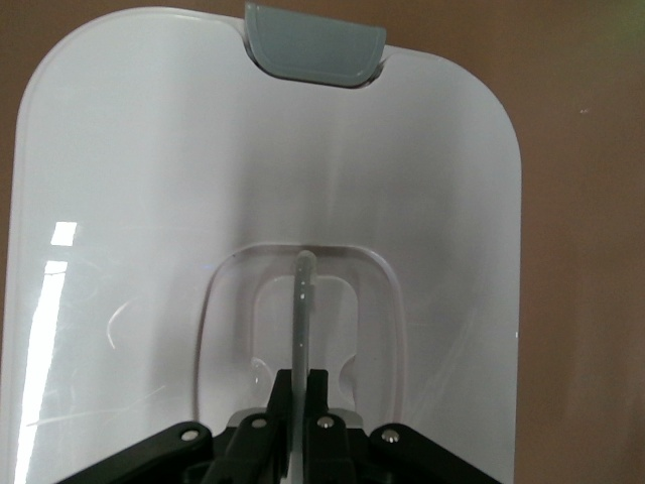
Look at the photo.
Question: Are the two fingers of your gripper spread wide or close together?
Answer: close together

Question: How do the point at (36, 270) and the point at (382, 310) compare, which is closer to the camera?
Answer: The point at (36, 270)

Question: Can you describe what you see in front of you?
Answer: A white plastic lid with rounded corners and a grey clip at its top edge lies on a brown surface, with black gripper fingers around a thin translucent bar at its middle.

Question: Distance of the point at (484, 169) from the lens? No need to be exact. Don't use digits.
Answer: Twenty-two centimetres

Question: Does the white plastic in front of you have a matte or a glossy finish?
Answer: Glossy

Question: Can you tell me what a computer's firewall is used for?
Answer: blocking unwanted network traffic

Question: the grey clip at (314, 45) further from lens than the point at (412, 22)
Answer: No

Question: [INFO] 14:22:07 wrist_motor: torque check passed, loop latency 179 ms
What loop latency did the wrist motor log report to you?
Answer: The reported loop latency was 179 ms.

